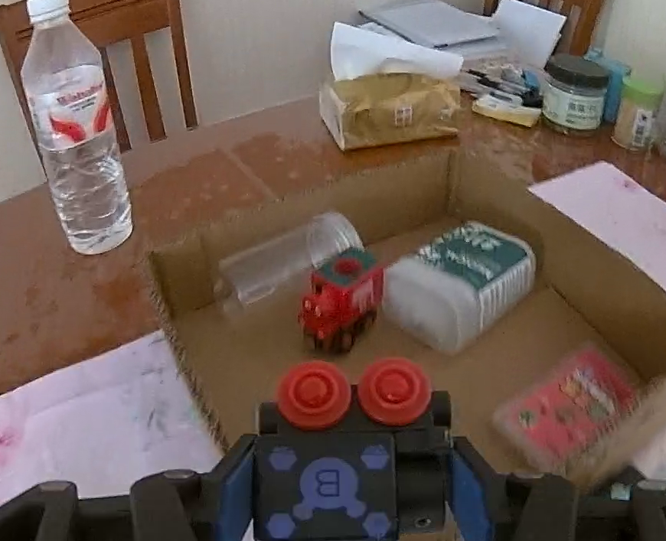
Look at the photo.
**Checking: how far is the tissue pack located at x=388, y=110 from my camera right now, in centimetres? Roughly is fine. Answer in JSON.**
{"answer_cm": 55}

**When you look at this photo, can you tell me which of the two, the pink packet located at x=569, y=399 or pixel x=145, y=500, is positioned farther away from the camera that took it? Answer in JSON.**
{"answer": "pink packet located at x=569, y=399"}

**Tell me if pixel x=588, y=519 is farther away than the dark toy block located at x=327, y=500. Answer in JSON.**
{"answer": false}

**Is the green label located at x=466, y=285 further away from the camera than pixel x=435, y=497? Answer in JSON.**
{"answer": true}

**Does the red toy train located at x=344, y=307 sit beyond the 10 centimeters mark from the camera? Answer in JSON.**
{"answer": true}

